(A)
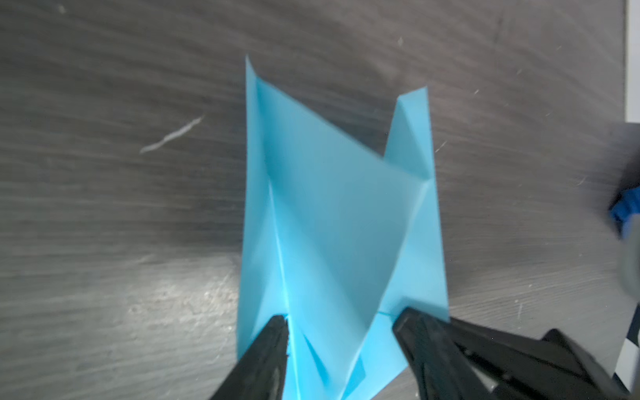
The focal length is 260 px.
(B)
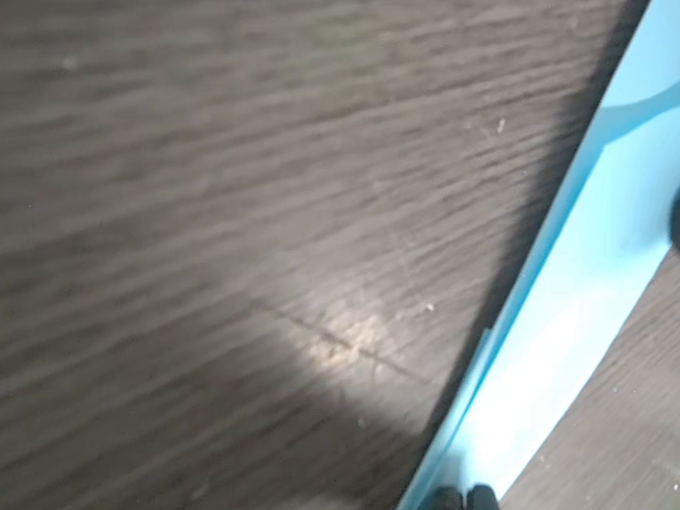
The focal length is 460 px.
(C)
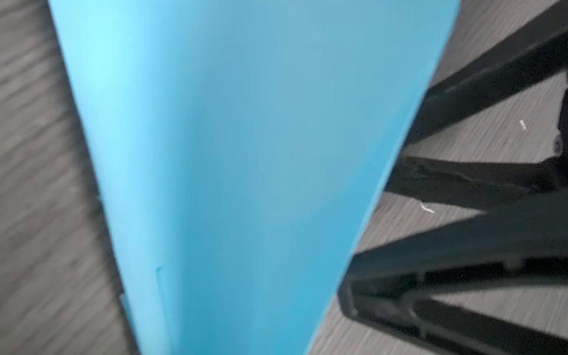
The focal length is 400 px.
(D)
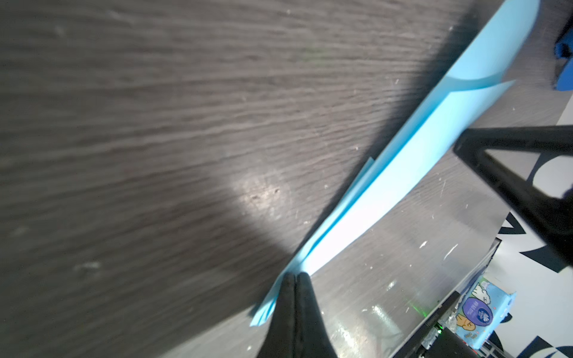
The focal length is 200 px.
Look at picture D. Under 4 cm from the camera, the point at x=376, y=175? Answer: no
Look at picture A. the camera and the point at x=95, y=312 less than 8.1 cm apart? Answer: no
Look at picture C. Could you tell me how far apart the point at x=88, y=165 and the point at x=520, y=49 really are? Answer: 10.0 cm
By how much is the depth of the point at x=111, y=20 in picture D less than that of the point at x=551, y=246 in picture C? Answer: 2.5 cm
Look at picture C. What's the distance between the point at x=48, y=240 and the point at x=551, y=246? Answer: 8.5 cm
